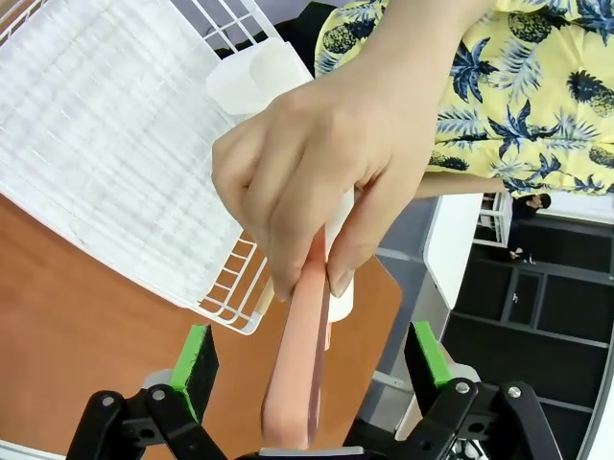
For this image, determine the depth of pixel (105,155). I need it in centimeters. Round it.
Approximately 36 cm

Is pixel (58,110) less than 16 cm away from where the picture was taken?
No

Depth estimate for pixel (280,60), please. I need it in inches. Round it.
Approximately 14 in

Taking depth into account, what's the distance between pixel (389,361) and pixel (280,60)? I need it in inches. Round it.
Approximately 141 in

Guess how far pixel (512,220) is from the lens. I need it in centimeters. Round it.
Approximately 491 cm

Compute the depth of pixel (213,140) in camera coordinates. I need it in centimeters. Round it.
Approximately 47 cm

